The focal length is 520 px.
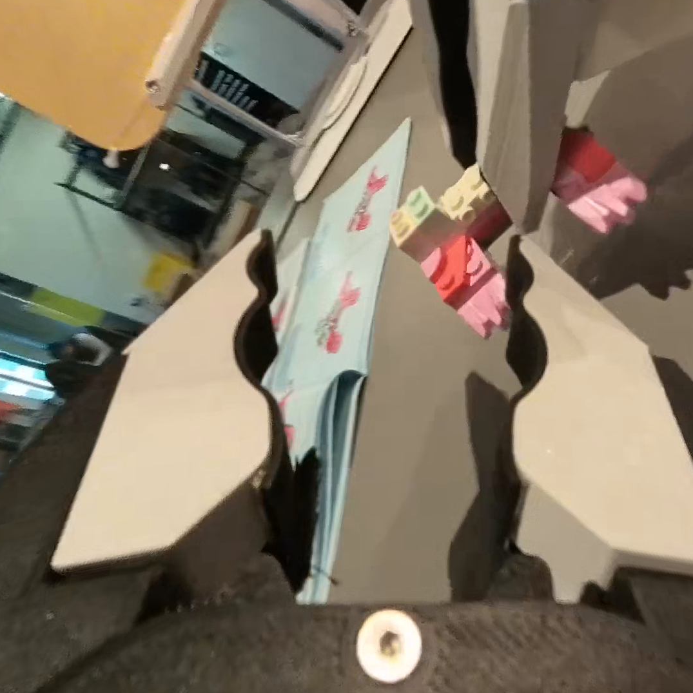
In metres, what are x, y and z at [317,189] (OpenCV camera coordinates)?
(-0.024, -0.159, 0.499)

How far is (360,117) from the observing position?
46.3cm

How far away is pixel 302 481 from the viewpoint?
0.854 feet

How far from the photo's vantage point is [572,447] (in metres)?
0.074

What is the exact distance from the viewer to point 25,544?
7.0 cm

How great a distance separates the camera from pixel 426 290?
0.827 feet

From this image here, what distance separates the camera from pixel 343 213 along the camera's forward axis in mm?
400

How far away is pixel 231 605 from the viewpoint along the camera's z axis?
64 mm

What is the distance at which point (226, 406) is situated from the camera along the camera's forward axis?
0.085 meters

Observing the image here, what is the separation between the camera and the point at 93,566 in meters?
0.067

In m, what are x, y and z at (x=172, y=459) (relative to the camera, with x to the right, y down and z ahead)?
(-0.023, 0.015, 0.078)

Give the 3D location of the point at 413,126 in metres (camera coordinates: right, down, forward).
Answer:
(0.049, -0.158, 0.345)
